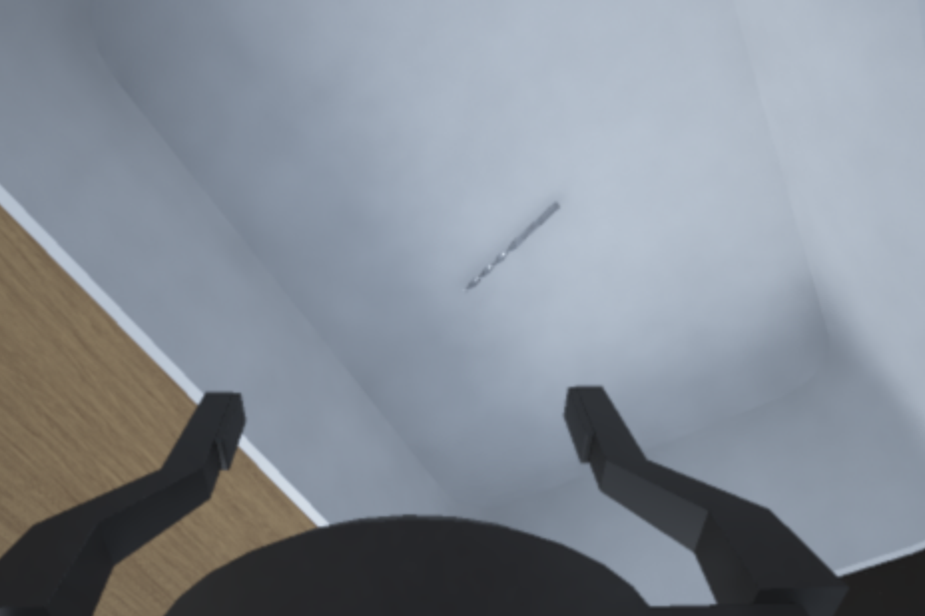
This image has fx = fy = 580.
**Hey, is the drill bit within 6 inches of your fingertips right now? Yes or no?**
Yes.

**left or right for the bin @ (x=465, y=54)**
Right!

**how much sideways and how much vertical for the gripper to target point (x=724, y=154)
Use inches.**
Move 5.0 inches to the right and 1.1 inches up.

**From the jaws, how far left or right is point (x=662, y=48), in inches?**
It's 3.7 inches to the right.

